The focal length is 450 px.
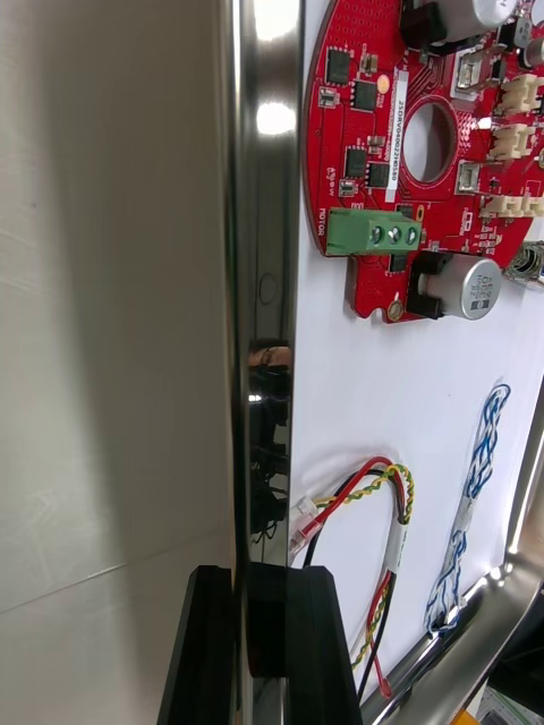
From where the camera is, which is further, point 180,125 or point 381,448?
point 381,448

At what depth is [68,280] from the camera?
4.13 inches

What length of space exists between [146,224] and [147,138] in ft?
0.064

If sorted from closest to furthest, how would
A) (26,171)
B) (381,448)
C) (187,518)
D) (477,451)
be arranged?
1. (26,171)
2. (187,518)
3. (381,448)
4. (477,451)

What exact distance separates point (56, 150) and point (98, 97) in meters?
0.015

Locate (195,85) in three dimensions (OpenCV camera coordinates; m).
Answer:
(-0.016, -0.066, 0.105)

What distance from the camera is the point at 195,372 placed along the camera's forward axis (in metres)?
0.132

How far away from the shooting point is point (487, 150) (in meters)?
0.155

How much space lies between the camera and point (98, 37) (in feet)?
0.303

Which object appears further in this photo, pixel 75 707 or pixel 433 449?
pixel 433 449

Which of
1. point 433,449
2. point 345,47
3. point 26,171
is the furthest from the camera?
point 433,449

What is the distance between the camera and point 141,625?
0.511 feet

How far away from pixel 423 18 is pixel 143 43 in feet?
0.246

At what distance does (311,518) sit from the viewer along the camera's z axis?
179 mm

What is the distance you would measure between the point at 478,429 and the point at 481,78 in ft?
0.570

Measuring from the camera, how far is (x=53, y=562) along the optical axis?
12.8 cm

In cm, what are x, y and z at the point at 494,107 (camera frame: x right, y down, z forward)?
(7.8, -8.6, 14.8)

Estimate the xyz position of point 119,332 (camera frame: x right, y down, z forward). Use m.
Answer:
(-0.037, -0.008, 0.116)

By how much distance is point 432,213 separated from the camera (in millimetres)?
155

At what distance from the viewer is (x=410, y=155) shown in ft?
0.487

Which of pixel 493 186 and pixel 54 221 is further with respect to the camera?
pixel 493 186

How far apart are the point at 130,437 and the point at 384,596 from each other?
0.194m

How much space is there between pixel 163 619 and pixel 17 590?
5.7cm
